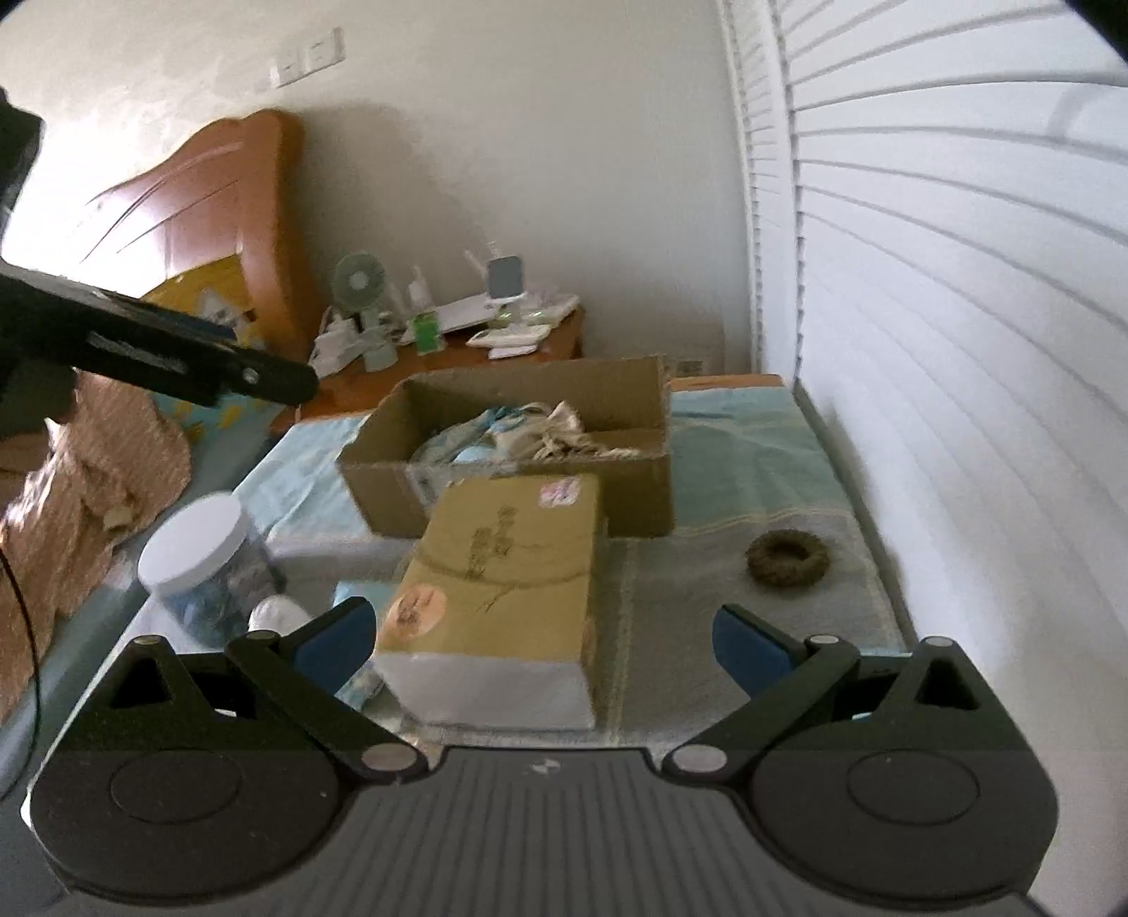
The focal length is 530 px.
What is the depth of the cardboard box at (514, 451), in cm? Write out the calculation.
Actual span: about 24.3 cm
Edges: (338, 457), (668, 446)
Span in the image = sqrt((668 - 338)^2 + (457 - 446)^2) = 330 px
Depth = focal length * actual span / span in the image = 530 * 24.3 / 330 = 39.0 cm
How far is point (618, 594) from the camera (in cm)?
29.2
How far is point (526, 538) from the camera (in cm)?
25.7
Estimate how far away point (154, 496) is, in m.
0.690
